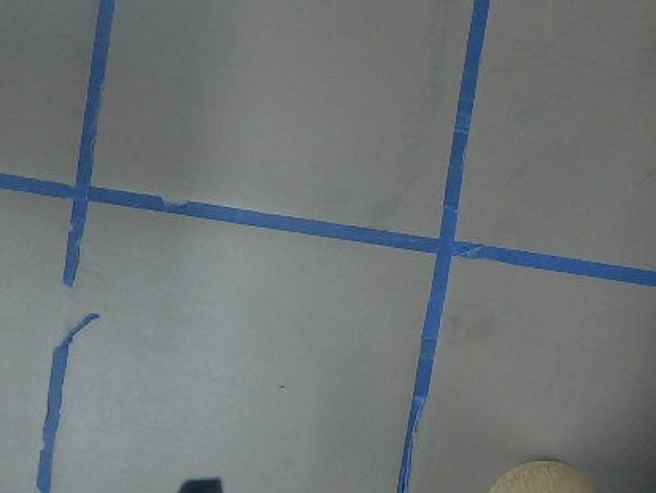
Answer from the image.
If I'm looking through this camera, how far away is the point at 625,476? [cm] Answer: 48.0
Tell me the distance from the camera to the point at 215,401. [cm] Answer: 50.7
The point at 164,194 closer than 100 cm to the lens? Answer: Yes
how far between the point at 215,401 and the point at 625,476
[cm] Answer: 27.7
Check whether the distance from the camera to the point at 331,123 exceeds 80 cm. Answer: No
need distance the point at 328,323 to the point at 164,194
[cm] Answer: 13.8
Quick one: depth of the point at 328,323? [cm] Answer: 49.4
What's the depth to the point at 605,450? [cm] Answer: 48.0
